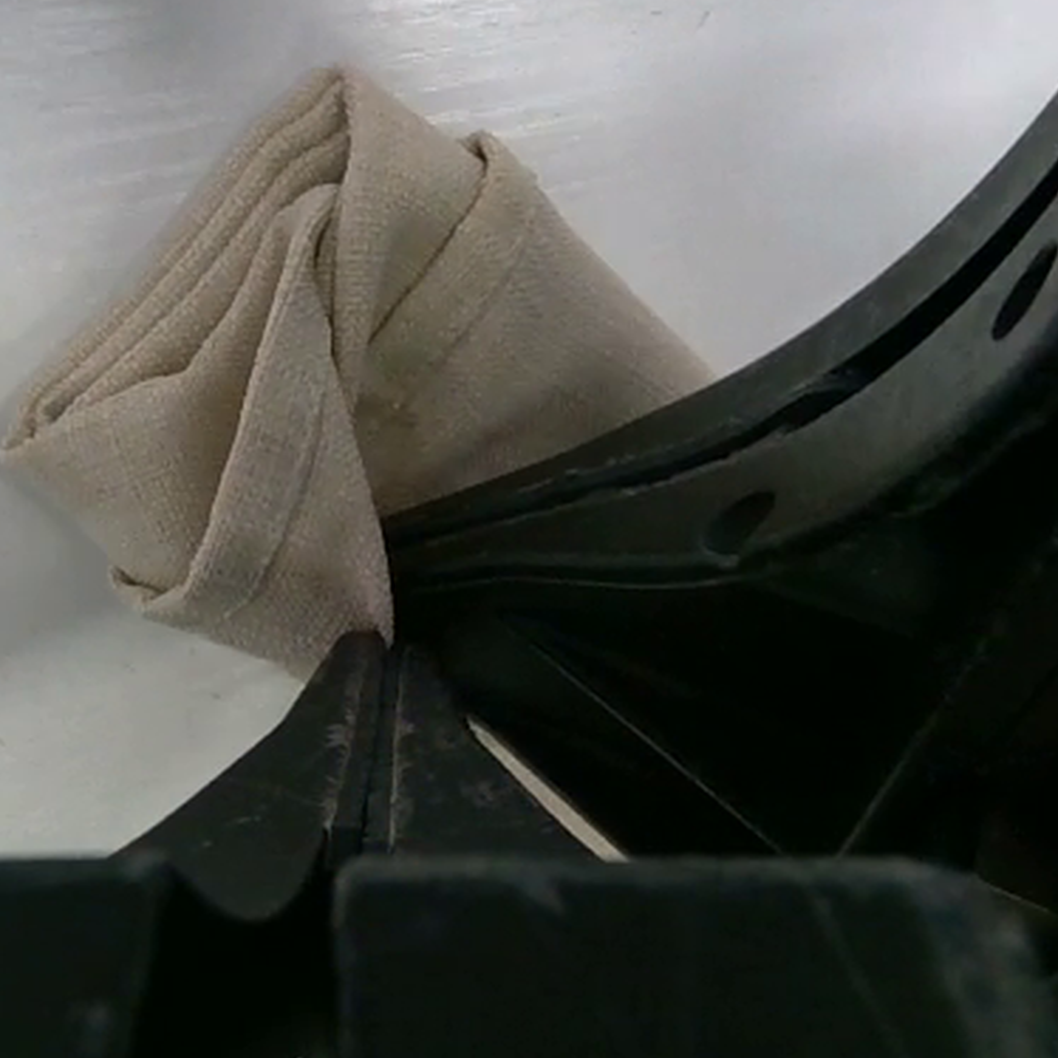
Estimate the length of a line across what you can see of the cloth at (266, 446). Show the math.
Actual size ≈ 8.1 cm
Edge pixels: (116, 583), (541, 197)
Size in pixels = √((541 − 116)² + (583 − 197)²) = 574 px
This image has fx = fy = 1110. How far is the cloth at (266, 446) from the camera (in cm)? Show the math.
Depth = focal length × actual size / size in pixels = 1110 × 8.1 / 574 = 15.7 cm
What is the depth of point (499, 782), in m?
0.094
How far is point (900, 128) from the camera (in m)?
0.208
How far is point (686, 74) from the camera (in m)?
0.181
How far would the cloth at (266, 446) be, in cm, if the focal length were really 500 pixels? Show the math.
Depth = focal length × actual size / size in pixels = 500 × 8.1 / 574 = 7.1 cm
